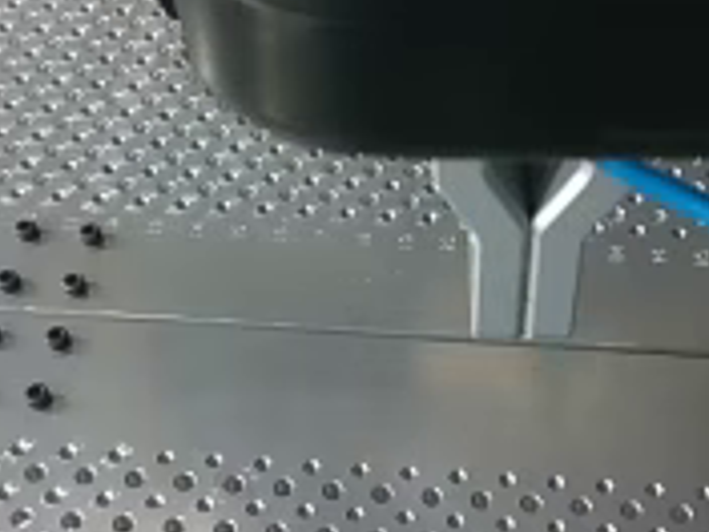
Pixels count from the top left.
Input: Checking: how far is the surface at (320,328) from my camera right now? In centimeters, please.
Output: It's roughly 54.7 centimeters from the lens.
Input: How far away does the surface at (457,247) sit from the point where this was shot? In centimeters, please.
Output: About 57.4 centimeters from the camera.
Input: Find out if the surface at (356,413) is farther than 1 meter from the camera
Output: no
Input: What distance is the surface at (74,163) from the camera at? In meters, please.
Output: Around 0.616 meters.
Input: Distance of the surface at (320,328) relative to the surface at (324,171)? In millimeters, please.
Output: Around 97 millimeters.
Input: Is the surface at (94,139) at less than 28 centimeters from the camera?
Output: no
